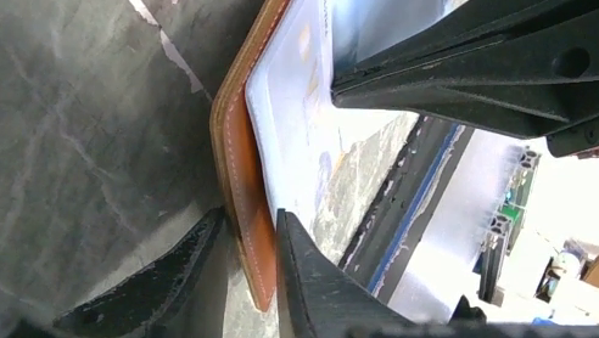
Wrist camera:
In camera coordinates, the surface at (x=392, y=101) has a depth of 192 mm.
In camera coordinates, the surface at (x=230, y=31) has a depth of 144 mm.
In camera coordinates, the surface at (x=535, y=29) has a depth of 157 mm.
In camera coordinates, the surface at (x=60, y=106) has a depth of 107 mm.
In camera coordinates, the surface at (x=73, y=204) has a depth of 119 mm.
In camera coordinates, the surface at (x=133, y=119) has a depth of 126 mm.
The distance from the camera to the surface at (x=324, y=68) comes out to 178 mm.
